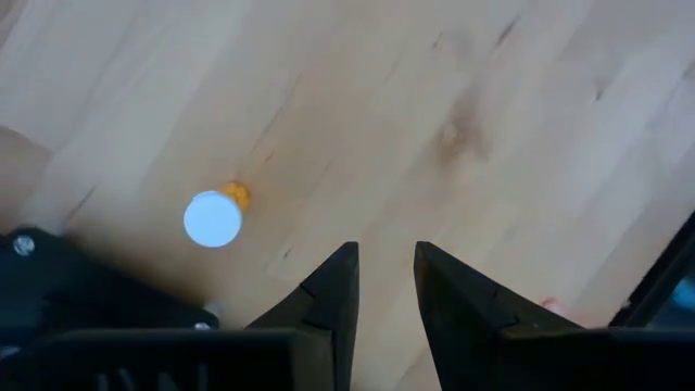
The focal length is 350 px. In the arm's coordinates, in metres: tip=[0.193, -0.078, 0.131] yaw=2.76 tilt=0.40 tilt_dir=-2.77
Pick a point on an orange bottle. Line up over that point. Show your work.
Orange bottle: at (215, 217)
Spot straight below the gripper: (306, 211)
Error right in the picture ~ -0.055 m
Error up in the picture ~ 0.006 m
Picture right, in the arm's axes = (cos(yaw), sin(yaw)) = (cos(2.76), sin(2.76)) = (-0.928, 0.372)
Picture up, in the arm's axes = (-sin(yaw), cos(yaw)) = (-0.372, -0.928)
Move = error right * picture right + error up * picture up = -0.055 * (-0.928, 0.372) + 0.006 * (-0.372, -0.928) = (0.049, -0.026) m
Goal = tip + move = (0.193, -0.078) + (0.049, -0.026) = (0.242, -0.104) m
Distance to move = sqrt(0.049**2 + (-0.026)**2) = 0.055 m
Lined up to begin with (within 0.02 m)? 0.055 >= 0.02, so no
